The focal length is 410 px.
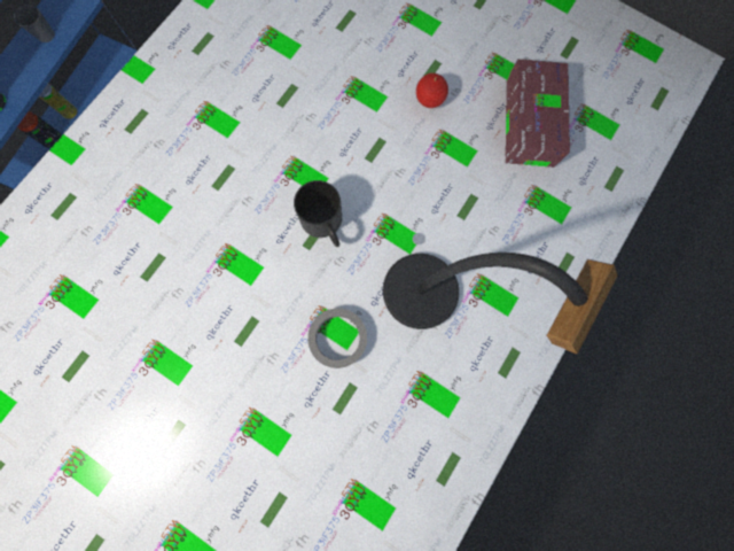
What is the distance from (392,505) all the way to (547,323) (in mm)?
415

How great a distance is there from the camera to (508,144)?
31.13 inches

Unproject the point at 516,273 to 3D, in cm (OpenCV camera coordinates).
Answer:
(27.7, -0.3, 76.1)

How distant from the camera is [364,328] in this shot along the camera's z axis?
0.711 metres

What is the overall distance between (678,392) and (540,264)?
1.643m

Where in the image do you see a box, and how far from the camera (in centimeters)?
(537, 113), 75.6 centimeters

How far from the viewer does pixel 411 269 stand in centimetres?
73.9

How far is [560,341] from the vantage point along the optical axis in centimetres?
38.7

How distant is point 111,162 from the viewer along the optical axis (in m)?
0.783

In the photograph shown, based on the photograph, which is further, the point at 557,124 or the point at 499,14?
the point at 499,14

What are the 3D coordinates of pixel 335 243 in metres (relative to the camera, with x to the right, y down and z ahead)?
(-0.054, -0.054, 0.708)

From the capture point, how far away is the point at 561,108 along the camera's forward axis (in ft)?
2.491

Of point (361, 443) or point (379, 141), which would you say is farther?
point (379, 141)

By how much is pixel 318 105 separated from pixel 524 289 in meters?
0.535

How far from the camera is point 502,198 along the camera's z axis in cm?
78.9

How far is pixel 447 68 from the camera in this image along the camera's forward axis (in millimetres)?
840

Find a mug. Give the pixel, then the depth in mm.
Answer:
(319, 209), 771 mm

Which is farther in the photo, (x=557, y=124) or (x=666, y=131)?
(x=666, y=131)

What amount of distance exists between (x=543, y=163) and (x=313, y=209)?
1.472ft
